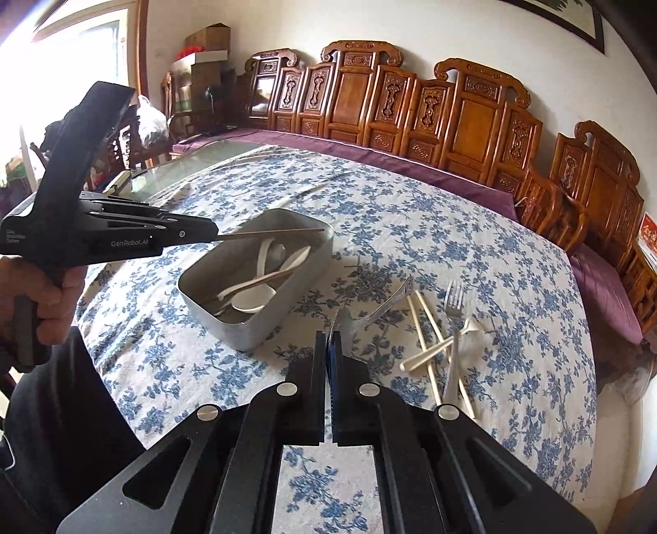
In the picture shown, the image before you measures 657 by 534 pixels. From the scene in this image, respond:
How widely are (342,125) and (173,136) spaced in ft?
3.904

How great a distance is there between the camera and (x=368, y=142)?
1272 millimetres

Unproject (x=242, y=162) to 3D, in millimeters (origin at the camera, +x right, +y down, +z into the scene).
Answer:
(-264, -360, 703)

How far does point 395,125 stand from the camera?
114.8 cm

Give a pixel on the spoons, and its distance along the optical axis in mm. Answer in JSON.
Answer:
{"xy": [253, 302], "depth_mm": 289}

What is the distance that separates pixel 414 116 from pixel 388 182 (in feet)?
2.630

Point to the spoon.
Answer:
[343,323]

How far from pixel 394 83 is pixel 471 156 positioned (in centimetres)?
57.0

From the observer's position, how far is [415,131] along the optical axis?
110.6 cm

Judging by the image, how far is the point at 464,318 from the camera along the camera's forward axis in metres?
0.317

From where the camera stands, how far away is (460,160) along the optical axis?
1.051 meters

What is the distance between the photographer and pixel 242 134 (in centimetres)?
144.8

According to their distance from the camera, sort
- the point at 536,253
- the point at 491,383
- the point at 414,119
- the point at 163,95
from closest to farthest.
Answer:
the point at 491,383
the point at 536,253
the point at 414,119
the point at 163,95

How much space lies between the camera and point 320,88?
1.249 metres

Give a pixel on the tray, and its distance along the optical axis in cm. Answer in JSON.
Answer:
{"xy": [246, 329], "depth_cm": 24.1}

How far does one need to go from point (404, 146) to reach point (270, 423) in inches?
55.18

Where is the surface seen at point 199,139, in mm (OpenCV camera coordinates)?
(-859, -934, 1369)

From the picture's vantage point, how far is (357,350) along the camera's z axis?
280 mm

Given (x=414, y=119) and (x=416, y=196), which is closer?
(x=416, y=196)
